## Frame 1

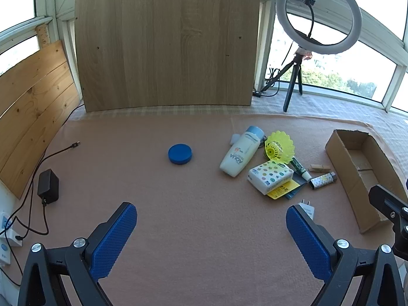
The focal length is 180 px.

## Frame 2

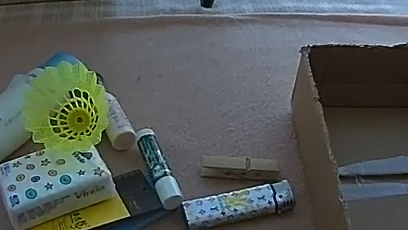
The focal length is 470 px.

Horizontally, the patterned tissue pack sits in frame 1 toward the right.
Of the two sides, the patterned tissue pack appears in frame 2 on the left.
